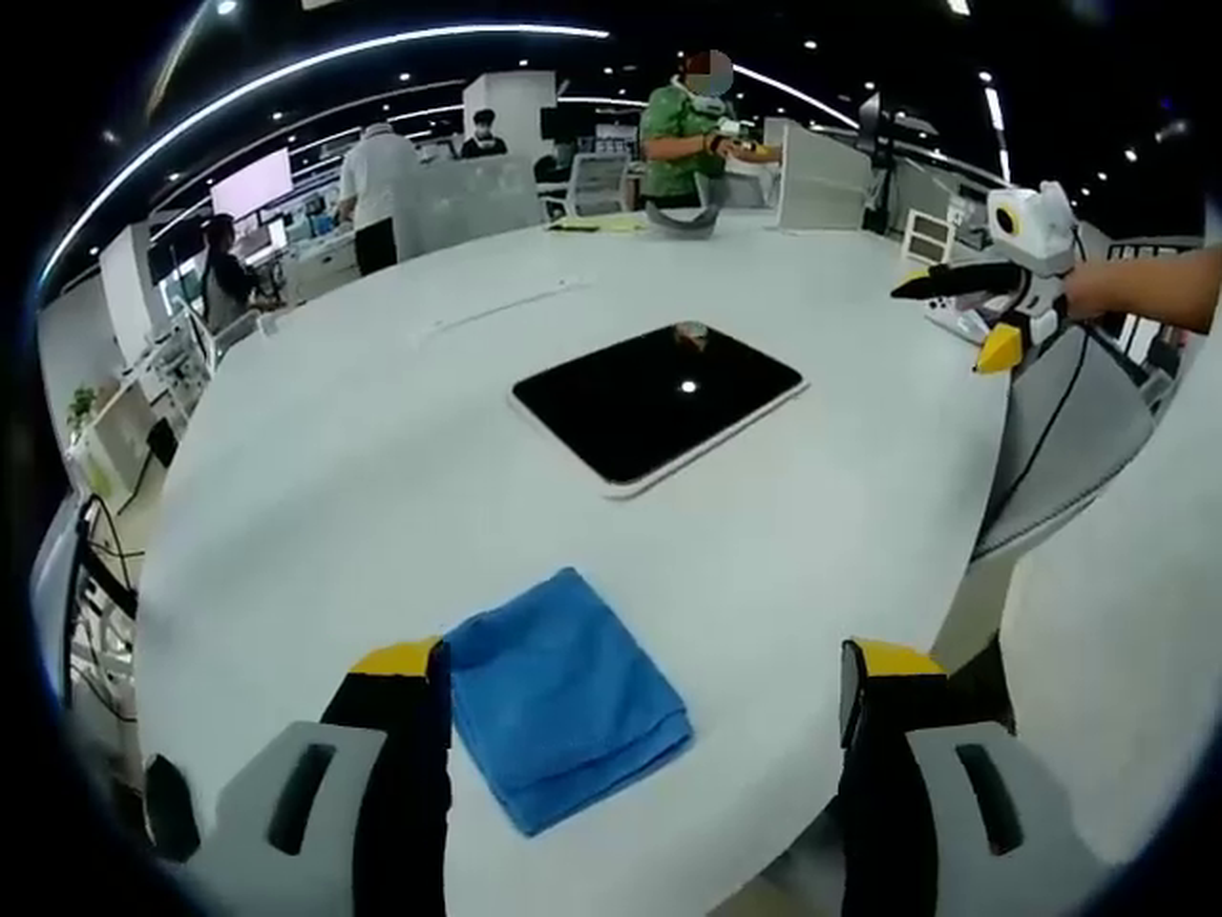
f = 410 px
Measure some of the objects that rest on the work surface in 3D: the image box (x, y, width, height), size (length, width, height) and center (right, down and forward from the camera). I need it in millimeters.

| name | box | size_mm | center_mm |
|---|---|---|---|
| blue cloth | [445, 567, 248, 270] | [101, 96, 19] | [-28, 109, 156] |

